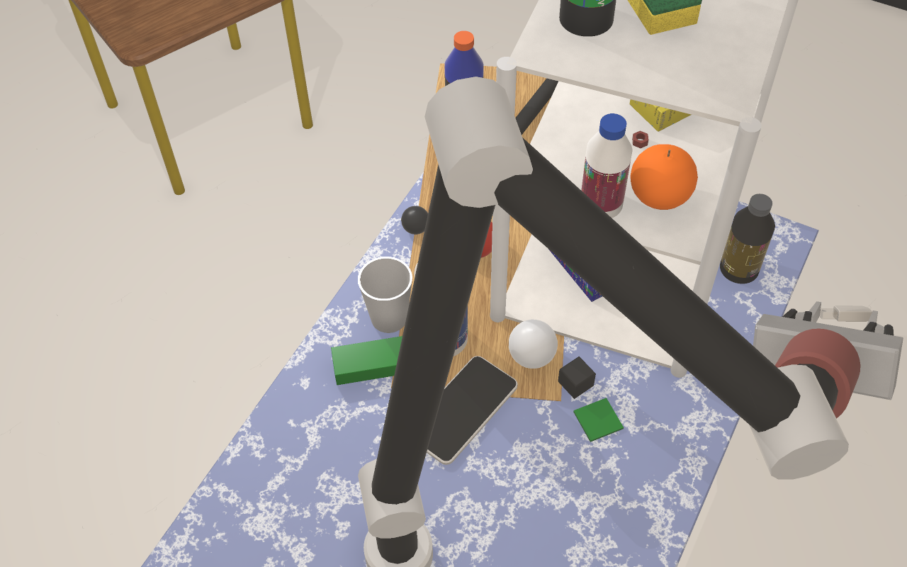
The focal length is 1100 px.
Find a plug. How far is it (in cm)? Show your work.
Pixel: (846, 313)
Edge pixels: (819, 313), (871, 313)
Size in pixels = 871 - 819 = 52 px
Physical size: about 5.1 cm
Depth = focal length * physical size / size in pixels = 1100 * 5.1 / 52 = 107.9 cm
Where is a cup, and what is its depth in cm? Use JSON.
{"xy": [385, 285], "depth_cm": 155.3}
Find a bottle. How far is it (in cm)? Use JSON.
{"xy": [748, 241], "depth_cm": 152.1}
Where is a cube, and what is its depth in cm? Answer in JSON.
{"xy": [576, 377], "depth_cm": 146.8}
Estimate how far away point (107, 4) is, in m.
2.51
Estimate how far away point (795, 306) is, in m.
2.56
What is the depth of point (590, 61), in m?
1.18
